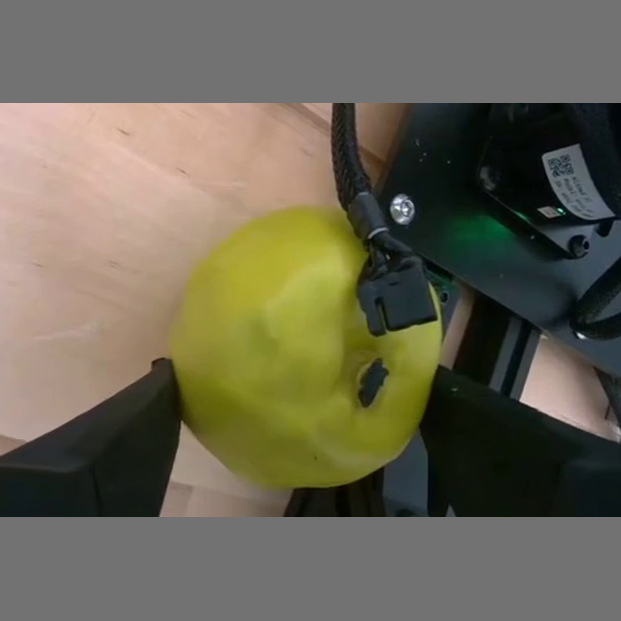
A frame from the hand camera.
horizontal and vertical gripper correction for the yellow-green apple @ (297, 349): 0.4 centimeters left, 2.1 centimeters up.
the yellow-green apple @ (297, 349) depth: 7.6 centimeters.
